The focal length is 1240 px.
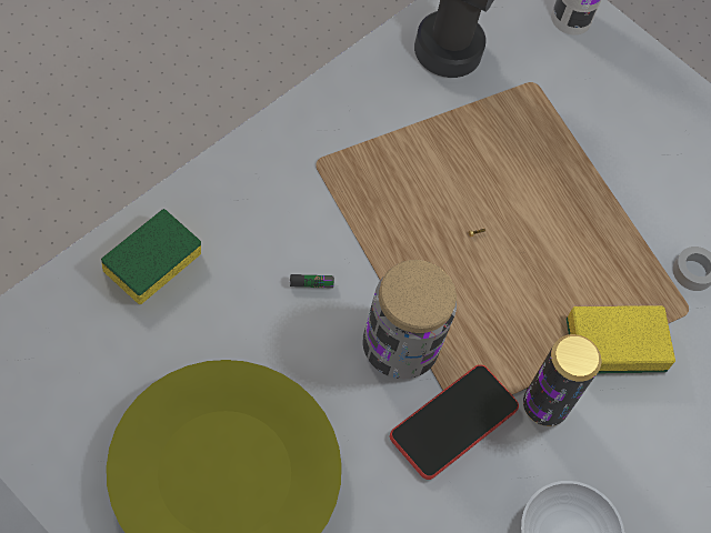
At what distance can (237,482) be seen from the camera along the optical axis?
51.24 inches

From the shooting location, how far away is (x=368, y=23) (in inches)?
102.26

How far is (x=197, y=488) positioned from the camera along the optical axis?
4.244 ft

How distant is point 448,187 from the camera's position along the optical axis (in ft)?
4.960

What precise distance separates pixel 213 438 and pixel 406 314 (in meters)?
0.247

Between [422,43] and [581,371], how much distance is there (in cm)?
52.0

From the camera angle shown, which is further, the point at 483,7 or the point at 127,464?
the point at 483,7

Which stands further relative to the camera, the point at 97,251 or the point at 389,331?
the point at 97,251

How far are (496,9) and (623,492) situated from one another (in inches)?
26.66

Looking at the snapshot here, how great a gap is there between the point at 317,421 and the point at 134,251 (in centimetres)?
28.3

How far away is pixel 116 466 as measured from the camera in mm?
1277

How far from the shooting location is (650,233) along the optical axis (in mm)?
1516

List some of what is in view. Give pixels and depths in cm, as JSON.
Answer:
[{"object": "phone", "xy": [453, 421], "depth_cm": 135.5}, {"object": "jar", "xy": [409, 319], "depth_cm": 127.2}, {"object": "sponge", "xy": [151, 255], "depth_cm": 139.0}, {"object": "can", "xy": [561, 380], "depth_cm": 127.2}]

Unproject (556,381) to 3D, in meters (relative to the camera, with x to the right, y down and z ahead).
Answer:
(0.208, 0.119, 1.281)

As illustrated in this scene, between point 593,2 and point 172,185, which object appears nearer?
point 172,185

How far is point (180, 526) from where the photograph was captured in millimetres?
1271

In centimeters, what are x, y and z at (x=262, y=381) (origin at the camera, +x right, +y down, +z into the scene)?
(-10.1, 12.5, 134.4)

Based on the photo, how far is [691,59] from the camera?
265.3cm
